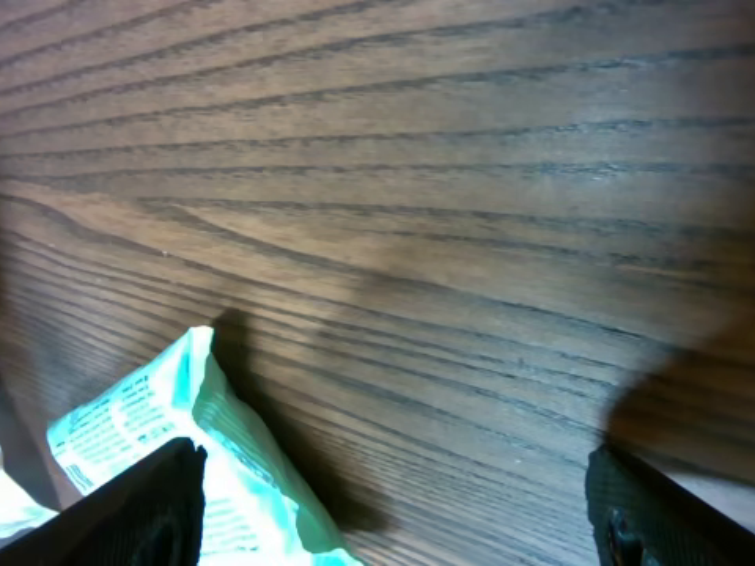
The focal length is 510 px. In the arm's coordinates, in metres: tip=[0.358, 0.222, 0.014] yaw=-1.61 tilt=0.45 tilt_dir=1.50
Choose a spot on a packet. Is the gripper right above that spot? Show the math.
Packet: pixel (268, 524)
Spot straight below the gripper: (452, 403)
Gap right in the image ≈ -0.040 m
Gap up in the image ≈ -0.039 m
Image right, in the arm's axes = (cos(yaw), sin(yaw)) = (cos(-1.61), sin(-1.61)) = (-0.039, -0.999)
Image up, in the arm's axes = (-sin(yaw), cos(yaw)) = (0.999, -0.039)
Move = gap right × image right + gap up × image up = -0.040 × (-0.039, -0.999) + (-0.039) × (0.999, -0.039) = (-0.037, 0.041) m
Target = tip + move = (0.358, 0.222) + (-0.037, 0.041) = (0.321, 0.263) m
Length of the move = √((-0.037)² + 0.041²) = 0.055 m
Lined up (within 0.02 m)? 0.055 ≥ 0.02, so no
